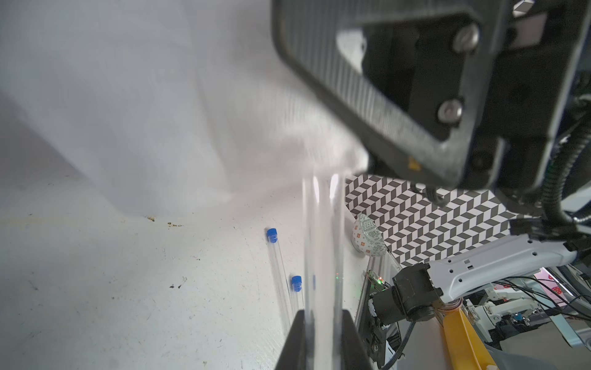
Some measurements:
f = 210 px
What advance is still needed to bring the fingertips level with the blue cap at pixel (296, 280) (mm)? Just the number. 179
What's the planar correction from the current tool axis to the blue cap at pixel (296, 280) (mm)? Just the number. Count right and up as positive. -25, -176
